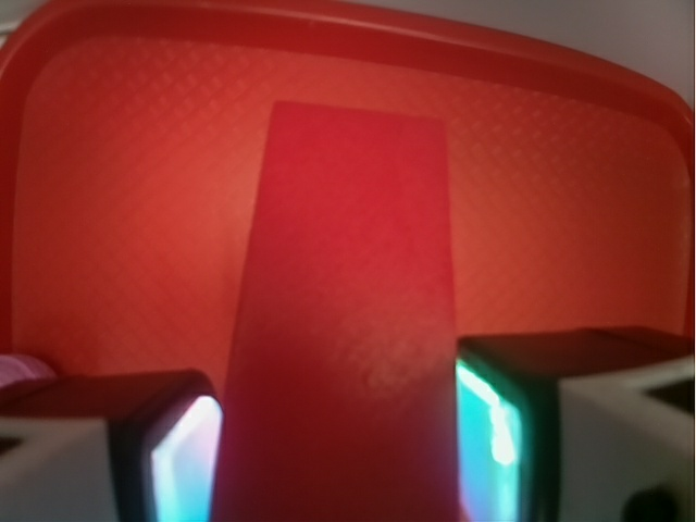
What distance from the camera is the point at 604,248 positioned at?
18.8 cm

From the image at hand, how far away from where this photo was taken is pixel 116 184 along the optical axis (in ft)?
0.504

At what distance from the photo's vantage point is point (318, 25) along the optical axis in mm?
153

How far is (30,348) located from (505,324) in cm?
22.6

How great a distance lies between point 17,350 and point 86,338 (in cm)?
3.2

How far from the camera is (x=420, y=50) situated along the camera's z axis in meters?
0.164

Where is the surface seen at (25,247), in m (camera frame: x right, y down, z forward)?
(-0.135, -0.008, 0.149)

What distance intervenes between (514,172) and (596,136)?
0.185 feet

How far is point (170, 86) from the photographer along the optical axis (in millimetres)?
154

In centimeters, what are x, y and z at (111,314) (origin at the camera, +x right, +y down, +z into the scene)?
(-9.8, 2.2, 15.6)

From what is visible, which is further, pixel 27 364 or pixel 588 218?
pixel 588 218

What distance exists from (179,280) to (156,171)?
1.94 inches

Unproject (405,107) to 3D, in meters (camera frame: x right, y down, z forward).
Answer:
(0.036, -0.076, 0.170)

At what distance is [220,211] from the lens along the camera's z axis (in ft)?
0.525

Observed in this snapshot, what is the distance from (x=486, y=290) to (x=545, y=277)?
35 millimetres

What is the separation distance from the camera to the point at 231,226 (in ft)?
0.529

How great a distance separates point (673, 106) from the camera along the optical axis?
183mm

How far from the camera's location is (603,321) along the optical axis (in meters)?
0.190

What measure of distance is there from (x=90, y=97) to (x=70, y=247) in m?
0.067
